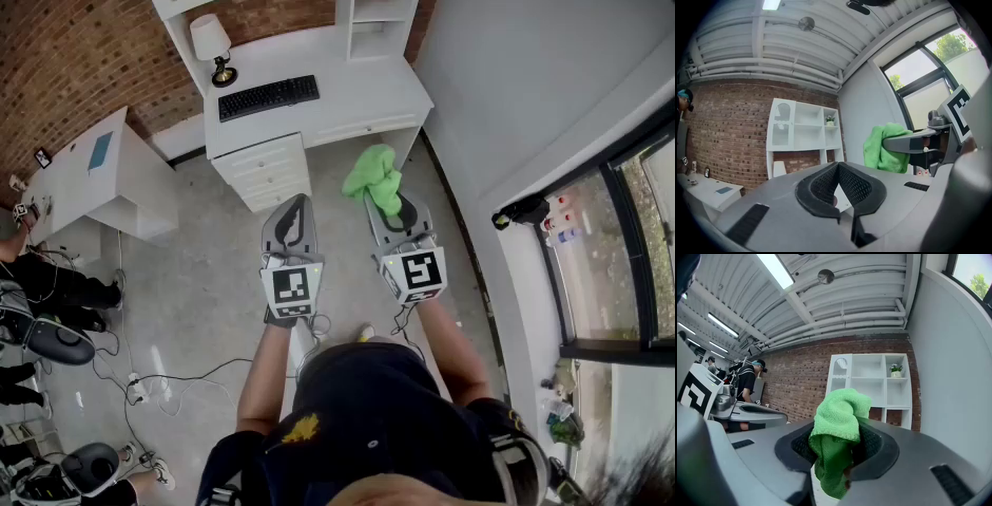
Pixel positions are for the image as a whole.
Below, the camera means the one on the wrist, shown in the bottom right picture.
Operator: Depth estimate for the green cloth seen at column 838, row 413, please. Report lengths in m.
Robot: 0.09
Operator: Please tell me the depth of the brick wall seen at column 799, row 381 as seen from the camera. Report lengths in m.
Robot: 1.67
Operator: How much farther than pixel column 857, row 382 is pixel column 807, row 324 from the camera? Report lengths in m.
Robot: 0.24
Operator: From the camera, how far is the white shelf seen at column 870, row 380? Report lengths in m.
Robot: 1.05
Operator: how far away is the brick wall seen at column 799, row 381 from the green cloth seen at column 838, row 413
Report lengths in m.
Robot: 1.73
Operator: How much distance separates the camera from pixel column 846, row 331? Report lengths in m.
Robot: 1.45
